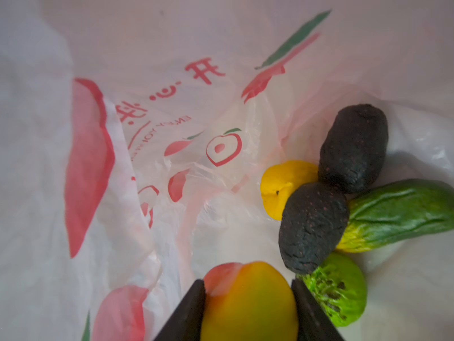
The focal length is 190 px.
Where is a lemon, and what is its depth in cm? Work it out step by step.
Position in the image: (288, 175)
Edge pixels: (263, 206), (304, 161)
Span in pixels = sqrt((304 - 263)**2 + (206 - 161)**2) = 61 px
Actual span ~ 7.4 cm
Distance = focal length * actual span / span in pixels = 190 * 7.4 / 61 = 23.0 cm
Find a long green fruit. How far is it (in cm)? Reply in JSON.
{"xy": [414, 207], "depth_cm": 14.9}
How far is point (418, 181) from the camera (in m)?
0.155
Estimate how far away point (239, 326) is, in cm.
6.9
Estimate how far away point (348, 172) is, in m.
0.179
